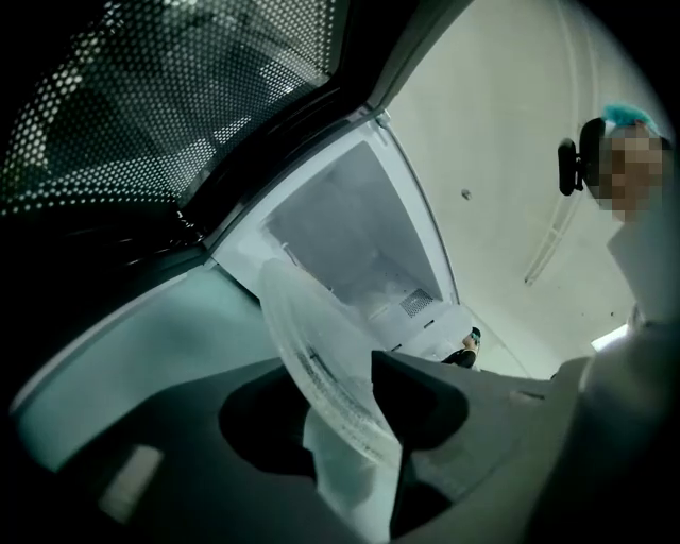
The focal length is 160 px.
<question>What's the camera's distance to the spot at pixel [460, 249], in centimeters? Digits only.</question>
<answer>298.3</answer>
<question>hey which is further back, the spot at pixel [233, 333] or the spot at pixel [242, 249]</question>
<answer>spot at pixel [242, 249]</answer>
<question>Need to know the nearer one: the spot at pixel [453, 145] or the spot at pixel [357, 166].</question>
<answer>spot at pixel [357, 166]</answer>
